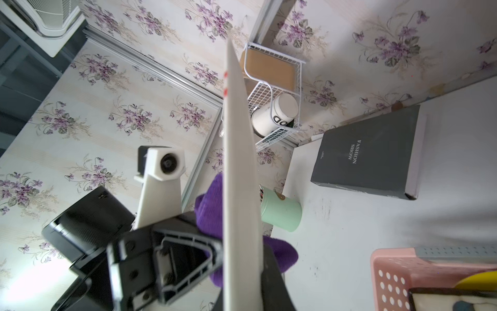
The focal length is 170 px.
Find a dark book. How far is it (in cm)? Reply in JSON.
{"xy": [368, 159], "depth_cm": 40.7}
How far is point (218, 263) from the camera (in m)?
0.133
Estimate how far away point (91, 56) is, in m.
0.650
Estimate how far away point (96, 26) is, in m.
0.625
